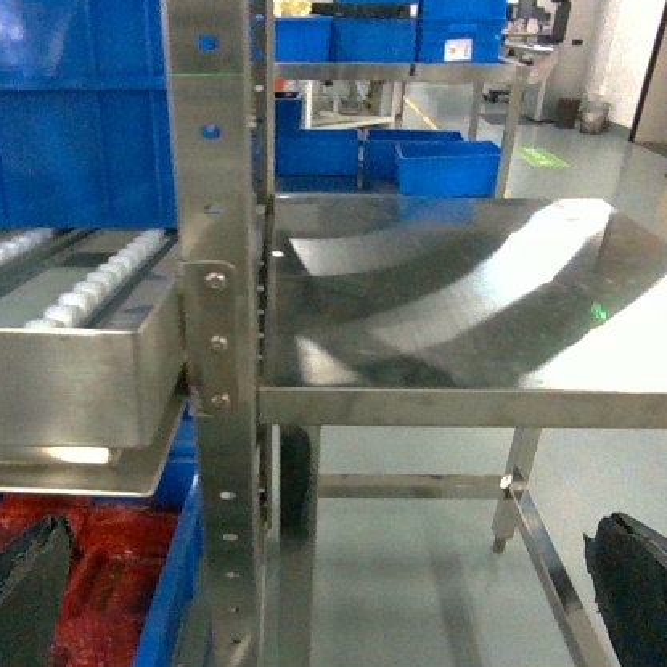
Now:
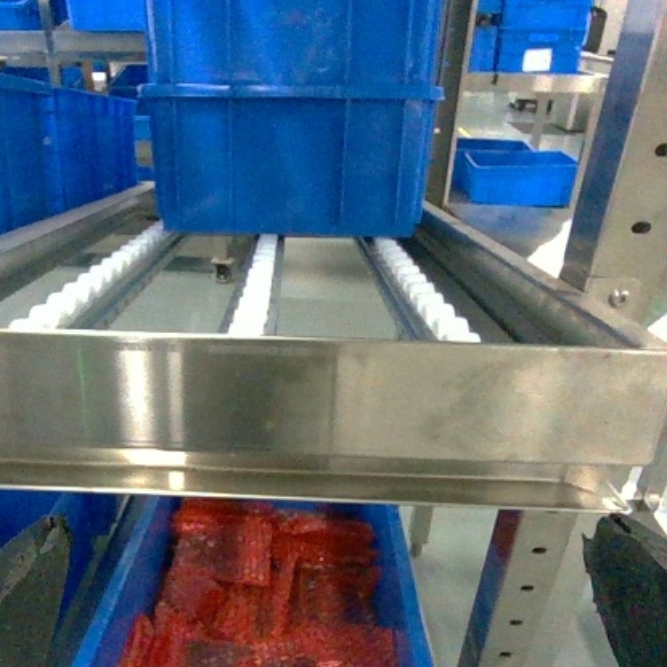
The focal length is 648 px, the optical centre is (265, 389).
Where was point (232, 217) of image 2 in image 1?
[3, 213]
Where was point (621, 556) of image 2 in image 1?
on the gripper
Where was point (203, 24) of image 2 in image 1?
out of view
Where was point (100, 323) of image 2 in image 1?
out of view
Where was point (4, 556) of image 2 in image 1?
on the gripper
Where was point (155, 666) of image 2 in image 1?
out of view
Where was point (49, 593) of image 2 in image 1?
on the gripper
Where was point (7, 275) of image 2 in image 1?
out of view
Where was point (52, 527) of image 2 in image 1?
on the gripper
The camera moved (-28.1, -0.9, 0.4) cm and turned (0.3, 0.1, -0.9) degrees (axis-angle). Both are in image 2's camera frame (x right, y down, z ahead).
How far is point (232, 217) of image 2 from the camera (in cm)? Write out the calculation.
Same point in image 1: (3, 213)
Lens distortion: small
Corrected for the turn = (3, 213) rotated by (-0.3, -0.1, 0.9) degrees = (5, 212)
Disparity in x = 5 - 232 = -227 px
Pixels from centre = 5 - 265 = -260 px
Depth = (focal length * move right - pixels from centre * move ahead) / disparity = (648 * (-28.1) - (-260) * 0.4) / (-227) = (-18208.8 - (-104)) / (-227) = -18104.8 / (-227) = 79.8 cm
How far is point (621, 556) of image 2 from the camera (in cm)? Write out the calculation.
Same point in image 1: it moves with the camera, so can't triangulate
Estimated depth ~ 9.1 cm
